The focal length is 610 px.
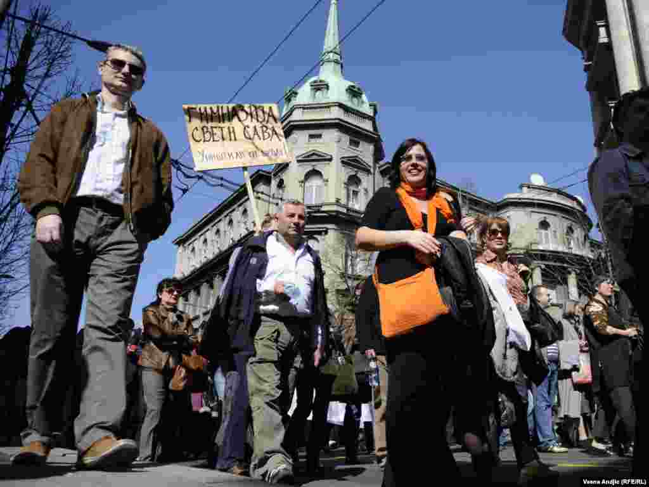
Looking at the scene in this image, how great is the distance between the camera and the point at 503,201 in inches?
2060

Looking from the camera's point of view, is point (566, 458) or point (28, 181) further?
point (566, 458)

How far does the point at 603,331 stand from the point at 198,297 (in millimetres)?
50793

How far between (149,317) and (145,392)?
843 mm

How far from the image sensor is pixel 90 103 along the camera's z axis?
381 cm

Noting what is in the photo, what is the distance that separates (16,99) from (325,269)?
1061 inches

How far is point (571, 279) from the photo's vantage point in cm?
4141

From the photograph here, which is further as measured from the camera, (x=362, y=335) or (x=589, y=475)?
(x=589, y=475)

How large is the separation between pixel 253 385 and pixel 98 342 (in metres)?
1.49

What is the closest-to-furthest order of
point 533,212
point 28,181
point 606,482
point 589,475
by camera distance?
point 606,482 → point 28,181 → point 589,475 → point 533,212

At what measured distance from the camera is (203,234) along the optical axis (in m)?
58.1

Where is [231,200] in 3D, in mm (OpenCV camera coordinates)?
(-7844, -3668, 51312)

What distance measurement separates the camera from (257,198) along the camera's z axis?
46.4 m

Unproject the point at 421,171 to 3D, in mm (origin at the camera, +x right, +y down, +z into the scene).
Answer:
(533, -394, 3330)

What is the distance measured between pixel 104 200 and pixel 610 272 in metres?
22.0

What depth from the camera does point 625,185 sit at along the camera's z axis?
3.04 m

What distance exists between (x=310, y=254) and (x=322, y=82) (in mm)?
41583

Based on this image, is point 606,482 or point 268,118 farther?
point 268,118

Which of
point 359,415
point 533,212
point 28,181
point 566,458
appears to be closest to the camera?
point 28,181

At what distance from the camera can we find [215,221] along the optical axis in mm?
55188

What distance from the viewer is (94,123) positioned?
376cm

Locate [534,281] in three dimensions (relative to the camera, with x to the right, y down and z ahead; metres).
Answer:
(16.26, 2.92, 47.00)

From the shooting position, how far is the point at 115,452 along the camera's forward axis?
9.87ft
